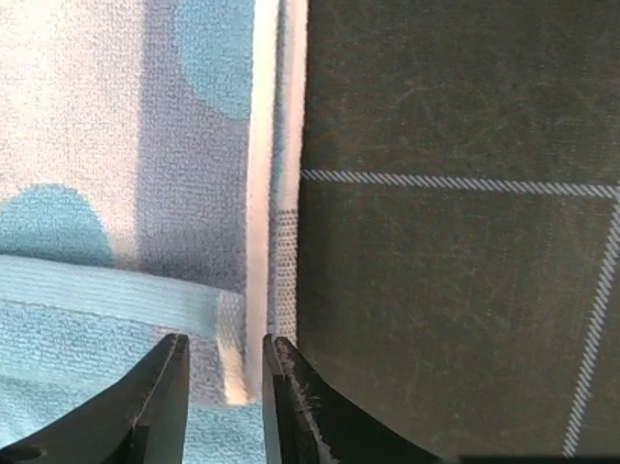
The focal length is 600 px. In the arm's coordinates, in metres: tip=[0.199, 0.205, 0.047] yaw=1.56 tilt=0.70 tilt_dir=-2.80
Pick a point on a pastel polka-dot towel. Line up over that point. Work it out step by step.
Pastel polka-dot towel: at (25, 129)
Spot straight below the gripper: (240, 337)
Offset right in the picture ~ -0.069 m
Offset up in the picture ~ 0.055 m
Picture right, in the arm's axes = (cos(yaw), sin(yaw)) = (cos(1.56), sin(1.56)) = (0.011, 1.000)
Picture up, in the arm's axes = (-sin(yaw), cos(yaw)) = (-1.000, 0.011)
Move = offset right * picture right + offset up * picture up = -0.069 * (0.011, 1.000) + 0.055 * (-1.000, 0.011) = (-0.056, -0.068) m
Target = tip + move = (0.199, 0.205) + (-0.056, -0.068) = (0.143, 0.137) m
Distance to move = sqrt((-0.056)**2 + (-0.068)**2) = 0.088 m
Lined up to begin with (within 0.02 m)? 0.088 >= 0.02, so no
